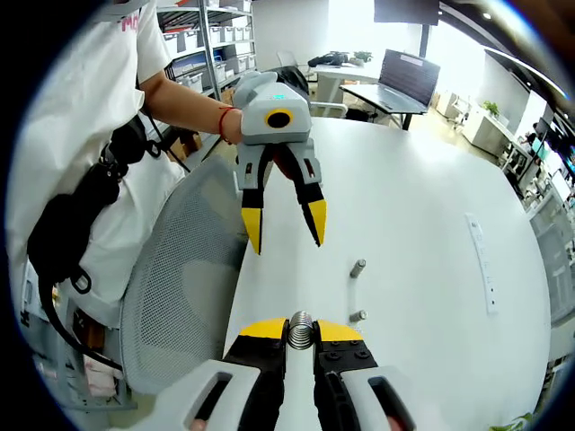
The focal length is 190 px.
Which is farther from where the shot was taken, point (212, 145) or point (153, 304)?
point (212, 145)

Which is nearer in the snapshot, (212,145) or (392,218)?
(392,218)

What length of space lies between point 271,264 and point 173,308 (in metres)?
0.193

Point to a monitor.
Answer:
(406, 71)

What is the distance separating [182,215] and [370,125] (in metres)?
0.724

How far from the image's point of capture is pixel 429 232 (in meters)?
0.368

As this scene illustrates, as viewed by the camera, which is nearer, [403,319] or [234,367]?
[234,367]

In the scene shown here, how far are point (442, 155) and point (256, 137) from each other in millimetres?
740

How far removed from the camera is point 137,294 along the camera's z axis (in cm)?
18.8

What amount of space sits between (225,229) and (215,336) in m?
0.213

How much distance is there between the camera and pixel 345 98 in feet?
9.019

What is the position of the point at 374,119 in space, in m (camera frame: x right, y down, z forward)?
(0.461, -0.646, 0.924)

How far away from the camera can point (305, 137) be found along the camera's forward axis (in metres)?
0.204

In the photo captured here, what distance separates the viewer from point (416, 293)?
298 millimetres

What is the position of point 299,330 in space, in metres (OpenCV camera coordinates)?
(0.002, 0.062, 0.105)

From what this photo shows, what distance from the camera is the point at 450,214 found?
0.395 meters

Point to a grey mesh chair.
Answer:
(175,297)

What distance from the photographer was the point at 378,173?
1.556ft

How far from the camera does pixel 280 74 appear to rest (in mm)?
868
